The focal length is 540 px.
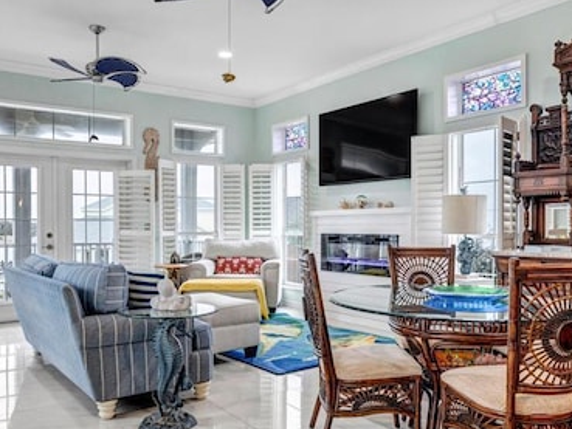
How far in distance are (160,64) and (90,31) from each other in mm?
1233

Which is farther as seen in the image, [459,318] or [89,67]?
[89,67]

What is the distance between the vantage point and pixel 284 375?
414 cm

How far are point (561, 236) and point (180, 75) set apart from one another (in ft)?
16.3

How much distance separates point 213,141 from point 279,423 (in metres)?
5.73

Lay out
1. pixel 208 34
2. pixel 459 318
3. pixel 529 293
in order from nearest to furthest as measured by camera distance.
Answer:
pixel 529 293 → pixel 459 318 → pixel 208 34

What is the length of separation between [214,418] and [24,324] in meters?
2.36

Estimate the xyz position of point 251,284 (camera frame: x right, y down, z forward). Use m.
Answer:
(-0.39, 0.81, 6.16)

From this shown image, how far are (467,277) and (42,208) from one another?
5145 millimetres

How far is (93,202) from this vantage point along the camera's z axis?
7.15m

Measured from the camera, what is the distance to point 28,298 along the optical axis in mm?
3978

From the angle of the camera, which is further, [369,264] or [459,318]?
[369,264]

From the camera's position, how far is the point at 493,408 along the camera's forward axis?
212 cm

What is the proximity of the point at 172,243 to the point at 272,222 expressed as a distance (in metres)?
1.48

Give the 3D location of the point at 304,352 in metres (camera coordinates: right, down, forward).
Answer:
(0.17, 1.26, 4.85)

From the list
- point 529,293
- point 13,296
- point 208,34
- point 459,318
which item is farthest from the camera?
point 208,34

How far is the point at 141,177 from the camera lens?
720 cm

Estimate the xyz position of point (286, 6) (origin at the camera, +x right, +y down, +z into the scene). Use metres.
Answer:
(0.00, -1.87, 4.98)

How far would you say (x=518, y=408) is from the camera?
2072 millimetres

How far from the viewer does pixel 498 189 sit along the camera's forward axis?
199 inches

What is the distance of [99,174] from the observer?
285 inches

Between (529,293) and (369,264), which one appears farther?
(369,264)

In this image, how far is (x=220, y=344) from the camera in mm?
4410
